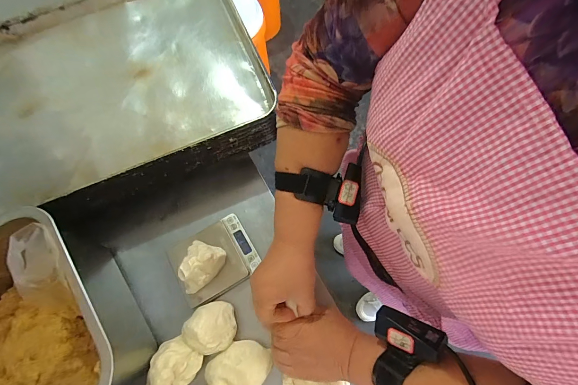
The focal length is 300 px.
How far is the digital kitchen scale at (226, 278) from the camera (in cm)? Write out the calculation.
Edge pixels: (185, 295), (258, 253)
Physical size ~ 13.2 cm
Size in pixels = sqrt((258 - 185)**2 + (295 - 253)**2) = 84 px
Depth = focal length * physical size / size in pixels = 300 * 13.2 / 84 = 47.1 cm
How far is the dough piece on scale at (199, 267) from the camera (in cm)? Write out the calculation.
Edge pixels: (211, 245), (187, 294)
Physical size ~ 8.0 cm
Size in pixels = sqrt((211 - 187)**2 + (294 - 245)**2) = 55 px
Depth = focal length * physical size / size in pixels = 300 * 8.0 / 55 = 43.6 cm
